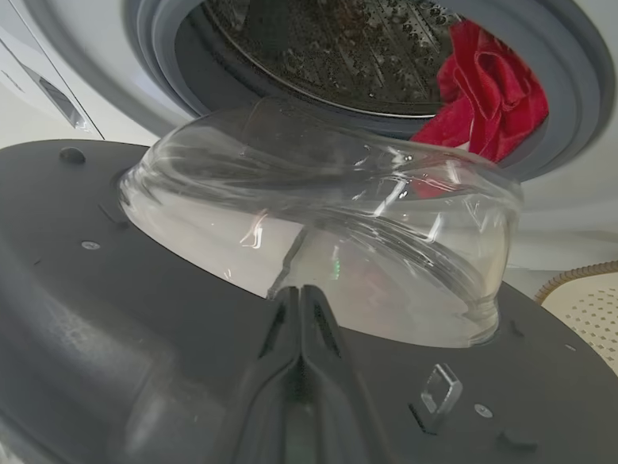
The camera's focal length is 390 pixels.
What's the camera's distance to the surface at [514, 1]? Measure in inches.
Around 5.7 inches.

Which is closer to where the photo was taken from, the red clothes near [487, 99] or the surface at [582, 119]?
The surface at [582, 119].

From where this photo was taken, how far away is the surface at [462, 97]? Measure in inches.
Around 14.1 inches.

How far apart are the red clothes near [487, 99] and the surface at [582, 119] in real space, point to point? Measure in inches.
Around 4.7 inches.

